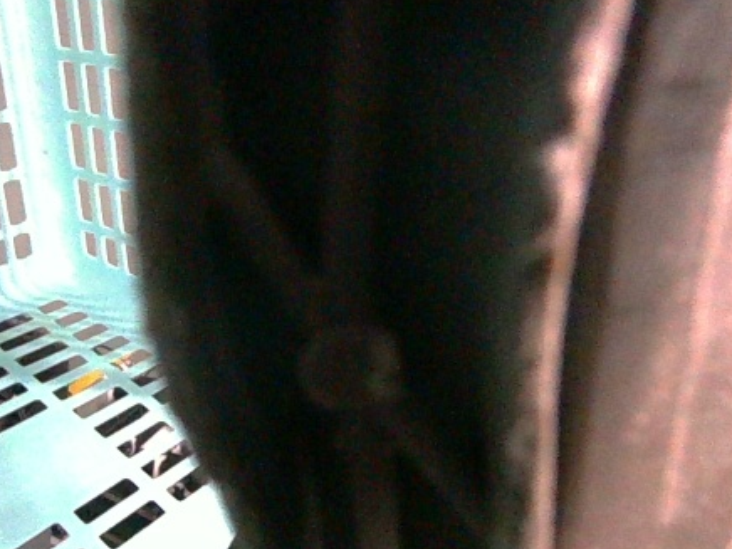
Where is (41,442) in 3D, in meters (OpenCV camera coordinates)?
(-0.118, 0.061, 0.231)

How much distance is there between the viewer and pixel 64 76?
28.7cm

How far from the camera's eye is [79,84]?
0.287 m

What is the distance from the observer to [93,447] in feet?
0.761

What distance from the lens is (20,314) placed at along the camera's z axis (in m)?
0.298

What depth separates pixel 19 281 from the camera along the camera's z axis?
0.307 meters

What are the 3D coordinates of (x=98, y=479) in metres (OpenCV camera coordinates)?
(-0.093, 0.071, 0.220)

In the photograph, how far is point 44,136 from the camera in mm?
296

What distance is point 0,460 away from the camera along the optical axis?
0.221 meters

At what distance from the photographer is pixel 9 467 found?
219mm

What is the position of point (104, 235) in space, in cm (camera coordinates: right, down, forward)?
(-12.2, -1.8, 30.7)

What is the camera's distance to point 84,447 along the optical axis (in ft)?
0.759

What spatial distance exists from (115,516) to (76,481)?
0.022 metres

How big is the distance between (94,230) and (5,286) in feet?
0.164
